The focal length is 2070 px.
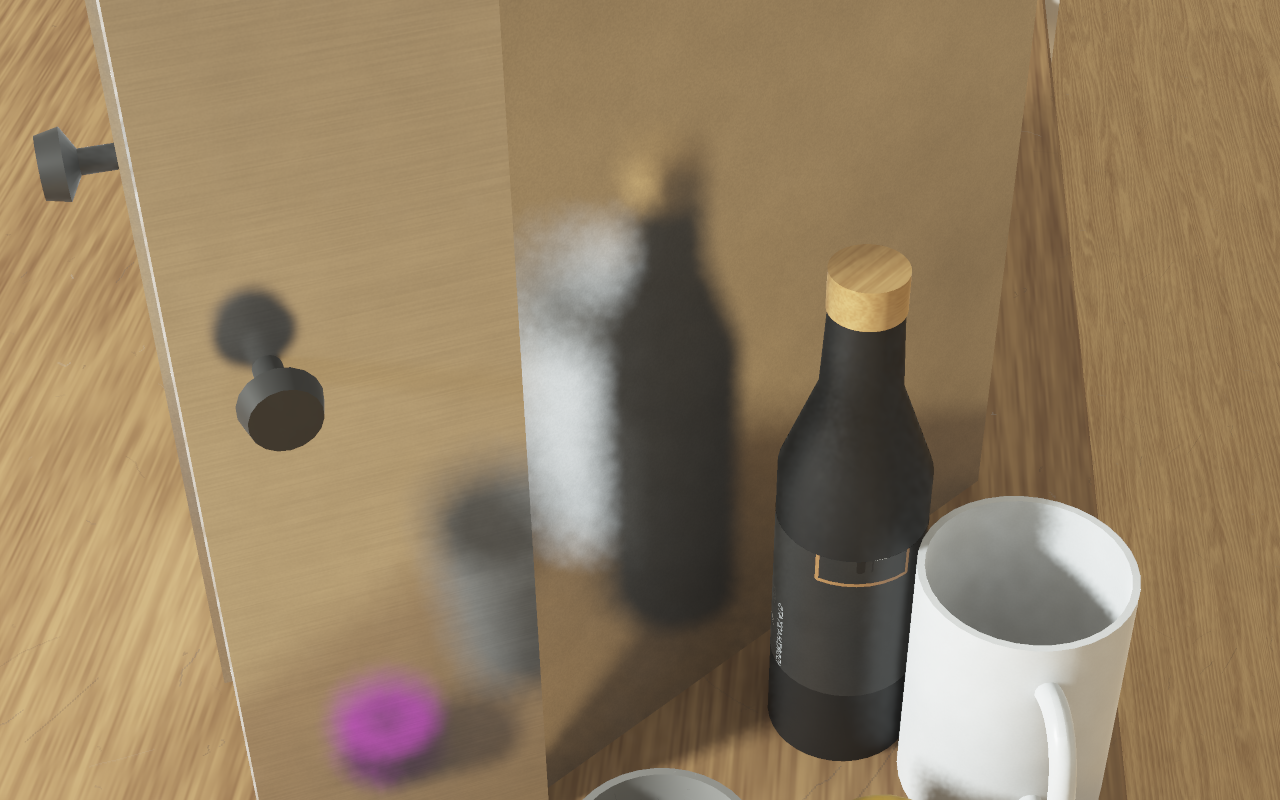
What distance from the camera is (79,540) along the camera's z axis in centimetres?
97.0

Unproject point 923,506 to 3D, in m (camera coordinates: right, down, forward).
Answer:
(0.108, 0.040, 0.788)

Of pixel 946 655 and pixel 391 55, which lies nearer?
pixel 391 55

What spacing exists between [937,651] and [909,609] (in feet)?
0.133

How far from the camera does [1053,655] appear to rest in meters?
0.755

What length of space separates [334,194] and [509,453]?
12.9 cm

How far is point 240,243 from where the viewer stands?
2.062 ft

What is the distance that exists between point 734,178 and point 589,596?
17.6cm

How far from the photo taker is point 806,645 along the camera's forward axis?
0.825 m

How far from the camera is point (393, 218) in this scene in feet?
2.107

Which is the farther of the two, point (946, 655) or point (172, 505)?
point (172, 505)

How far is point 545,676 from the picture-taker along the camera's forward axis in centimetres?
81.2

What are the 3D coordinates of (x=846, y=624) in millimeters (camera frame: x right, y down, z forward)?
(81, 88, 810)

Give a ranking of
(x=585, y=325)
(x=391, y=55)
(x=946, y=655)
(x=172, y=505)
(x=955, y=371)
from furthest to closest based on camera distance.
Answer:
(x=172, y=505) > (x=955, y=371) > (x=946, y=655) > (x=585, y=325) > (x=391, y=55)

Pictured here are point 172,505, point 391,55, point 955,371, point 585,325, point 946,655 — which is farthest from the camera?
point 172,505

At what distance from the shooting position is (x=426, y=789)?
2.658 ft

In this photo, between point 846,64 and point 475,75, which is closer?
point 475,75

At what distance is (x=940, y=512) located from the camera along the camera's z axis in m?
0.978

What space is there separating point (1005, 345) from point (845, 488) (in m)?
0.331

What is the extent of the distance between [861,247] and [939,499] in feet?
0.845

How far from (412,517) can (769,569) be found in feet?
0.732

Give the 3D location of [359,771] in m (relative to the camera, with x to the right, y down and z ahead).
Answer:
(-0.107, 0.142, 0.790)

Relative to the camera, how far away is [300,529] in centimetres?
70.6
